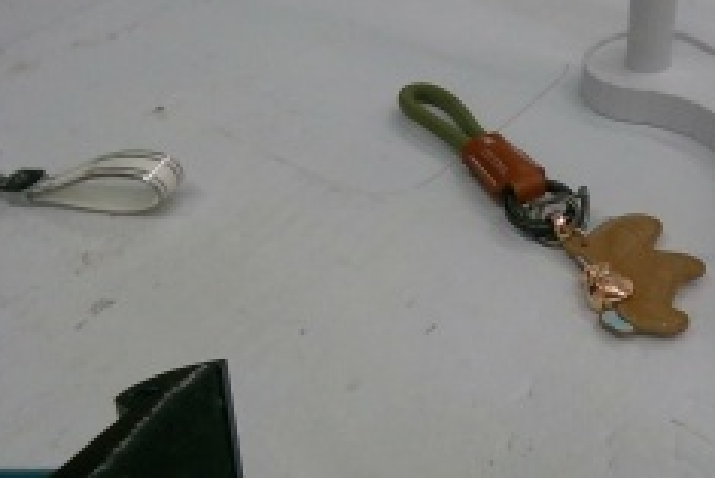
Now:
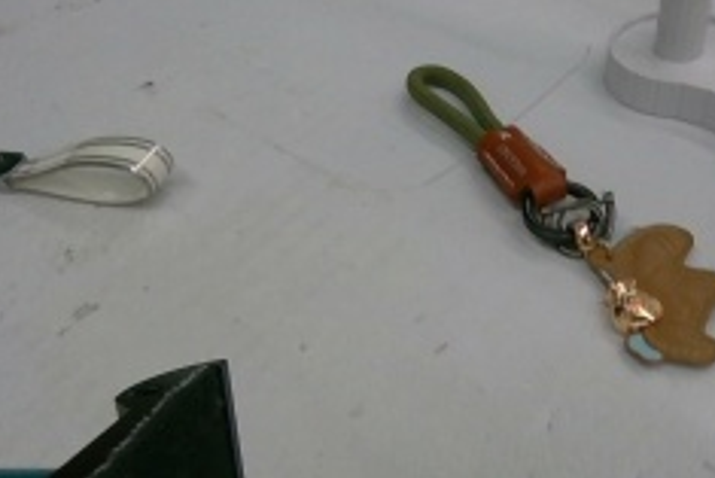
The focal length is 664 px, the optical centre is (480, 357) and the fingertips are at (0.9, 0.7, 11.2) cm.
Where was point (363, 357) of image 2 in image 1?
[358, 338]
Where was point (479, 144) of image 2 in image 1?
[464, 150]
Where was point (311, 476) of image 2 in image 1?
[311, 442]
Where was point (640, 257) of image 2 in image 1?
[613, 243]
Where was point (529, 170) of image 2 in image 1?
[510, 170]
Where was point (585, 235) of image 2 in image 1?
[562, 225]
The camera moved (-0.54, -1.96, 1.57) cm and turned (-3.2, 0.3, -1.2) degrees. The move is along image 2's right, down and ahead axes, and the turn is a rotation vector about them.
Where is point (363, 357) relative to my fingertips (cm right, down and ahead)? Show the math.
In image 1: (358, 338)
Lens distortion: small
Without the rotation = (358, 338) rotated by (3.2, -0.3, 1.2) degrees = (355, 298)
Shift in y = 298 - 357 = -59 px
Pixels from centre = 298 - 357 = -59 px
Depth = (focal length · move down - pixels from centre · move ahead) / shift = (664 · (-1.96) - (-59) · 1.57) / (-59) = (-1301.44 - (-92.63)) / (-59) = -1208.81 / (-59) = 20.5 cm
Right of the camera = (x - centre x) · depth / focal length = (363 - 480) · 20.5 / 664 = -3.6 cm
Down from the camera = (y - centre y) · depth / focal length = (357 - 357) · 20.5 / 664 = 0.0 cm
From the fingertips = (right, down, depth) - fingertips = (-3.6, 0.0, 20.5) - (0.9, 0.7, 11.2) = (-4.5, -0.7, 9.3) cm
Between the fingers? no
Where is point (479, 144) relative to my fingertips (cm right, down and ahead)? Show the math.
In image 1: (464, 150)
Lens distortion: small
Without the rotation = (464, 150) rotated by (3.2, -0.3, 1.2) degrees = (465, 108)
Shift in y = 108 - 144 = -36 px
Pixels from centre = 108 - 357 = -249 px
Depth = (focal length · move down - pixels from centre · move ahead) / shift = (664 · (-1.96) - (-249) · 1.57) / (-36) = (-1301.44 - (-390.93)) / (-36) = -910.51 / (-36) = 25.3 cm
Right of the camera = (x - centre x) · depth / focal length = (479 - 480) · 25.3 / 664 = 0.0 cm
Down from the camera = (y - centre y) · depth / focal length = (144 - 357) · 25.3 / 664 = -8.1 cm
From the fingertips = (right, down, depth) - fingertips = (0.0, -8.1, 25.3) - (0.9, 0.7, 11.2) = (-0.9, -8.8, 14.1) cm
Between the fingers? no
